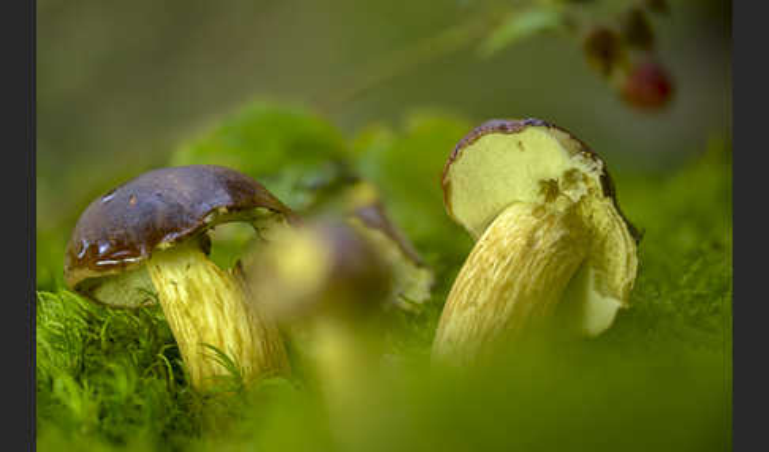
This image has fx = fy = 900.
the shiny mushroom cap seen at column 159, row 225 longest dimension: 65 mm
the mushroom seen at column 534, row 239 grasp width: 64 mm
measured depth of the shiny mushroom cap seen at column 159, row 225: 275 mm
the mushroom seen at column 534, row 239 range from camera: 305 mm
